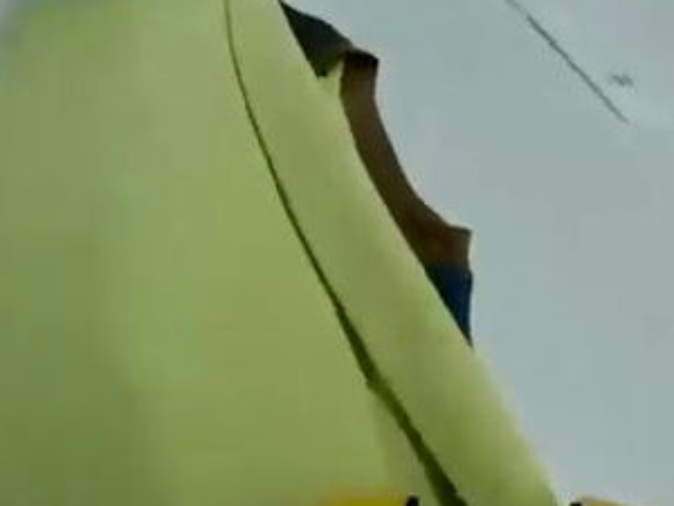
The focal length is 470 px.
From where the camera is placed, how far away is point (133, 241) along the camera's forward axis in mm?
159

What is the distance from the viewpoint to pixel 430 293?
15.0cm

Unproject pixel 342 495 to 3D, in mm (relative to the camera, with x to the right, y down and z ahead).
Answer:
(-2, 67, 122)

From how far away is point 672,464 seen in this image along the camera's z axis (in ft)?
0.430

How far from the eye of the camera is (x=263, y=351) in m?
0.144

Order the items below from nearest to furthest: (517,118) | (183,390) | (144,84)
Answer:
(183,390)
(144,84)
(517,118)

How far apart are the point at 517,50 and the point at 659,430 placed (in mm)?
243

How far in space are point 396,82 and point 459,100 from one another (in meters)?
0.034

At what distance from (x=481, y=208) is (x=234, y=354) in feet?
0.379

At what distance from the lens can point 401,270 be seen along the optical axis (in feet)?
0.507

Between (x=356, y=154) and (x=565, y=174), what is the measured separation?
0.346ft

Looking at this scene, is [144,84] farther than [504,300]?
Yes

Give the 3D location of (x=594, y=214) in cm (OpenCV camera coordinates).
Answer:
(11.9, -1.9, 19.9)

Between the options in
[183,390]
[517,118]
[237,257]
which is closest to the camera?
[183,390]

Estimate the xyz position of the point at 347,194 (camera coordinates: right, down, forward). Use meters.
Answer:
(0.003, -0.021, 0.173)

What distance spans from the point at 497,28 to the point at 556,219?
170 mm

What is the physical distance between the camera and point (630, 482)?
12.8 cm

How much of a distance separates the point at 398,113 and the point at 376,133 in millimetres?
23

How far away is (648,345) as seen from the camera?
161mm

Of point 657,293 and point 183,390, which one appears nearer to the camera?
point 183,390

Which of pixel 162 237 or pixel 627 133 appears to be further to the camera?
pixel 627 133

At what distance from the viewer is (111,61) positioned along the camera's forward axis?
20.9 cm

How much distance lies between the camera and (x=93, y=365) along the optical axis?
0.135 m
